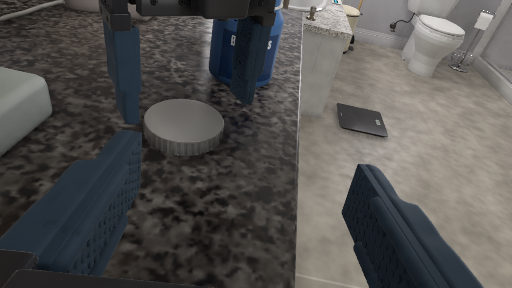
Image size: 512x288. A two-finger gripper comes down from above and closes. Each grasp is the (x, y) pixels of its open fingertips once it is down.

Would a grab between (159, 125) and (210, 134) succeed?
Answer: No

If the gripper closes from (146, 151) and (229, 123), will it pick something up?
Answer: Yes

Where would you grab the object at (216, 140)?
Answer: [[132, 126], [233, 132]]

